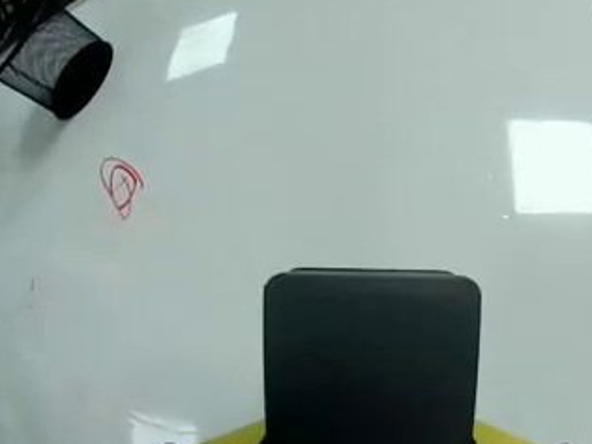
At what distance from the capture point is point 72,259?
0.269 metres

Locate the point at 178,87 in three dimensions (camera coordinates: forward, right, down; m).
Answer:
(0.269, -0.087, -0.099)

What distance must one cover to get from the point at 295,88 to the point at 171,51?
0.126 m

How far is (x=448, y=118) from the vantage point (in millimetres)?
196

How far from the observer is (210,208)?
0.232 m

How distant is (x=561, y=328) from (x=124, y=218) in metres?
0.271

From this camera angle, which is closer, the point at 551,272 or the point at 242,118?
the point at 551,272

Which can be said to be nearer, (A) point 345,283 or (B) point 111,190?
(A) point 345,283

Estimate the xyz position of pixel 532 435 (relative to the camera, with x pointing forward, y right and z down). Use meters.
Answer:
(0.143, 0.111, 0.100)

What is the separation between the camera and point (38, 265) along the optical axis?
0.940 ft

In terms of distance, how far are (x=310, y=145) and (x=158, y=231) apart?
10.9cm

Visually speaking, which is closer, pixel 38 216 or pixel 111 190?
pixel 111 190

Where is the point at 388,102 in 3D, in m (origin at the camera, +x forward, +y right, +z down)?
(0.210, 0.050, -0.068)

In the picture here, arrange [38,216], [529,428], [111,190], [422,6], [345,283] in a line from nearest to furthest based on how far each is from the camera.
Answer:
[345,283] < [529,428] < [422,6] < [111,190] < [38,216]

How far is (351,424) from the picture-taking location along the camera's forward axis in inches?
3.15

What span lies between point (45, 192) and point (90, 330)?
14.2 centimetres

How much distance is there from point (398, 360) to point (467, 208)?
0.408 feet

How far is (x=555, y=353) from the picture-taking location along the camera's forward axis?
0.149 meters

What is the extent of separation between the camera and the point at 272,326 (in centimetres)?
8.7

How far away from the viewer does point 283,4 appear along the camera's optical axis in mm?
258

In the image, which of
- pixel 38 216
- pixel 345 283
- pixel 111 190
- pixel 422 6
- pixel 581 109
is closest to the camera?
pixel 345 283

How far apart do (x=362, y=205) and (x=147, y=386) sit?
0.560 feet

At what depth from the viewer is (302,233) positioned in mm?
208
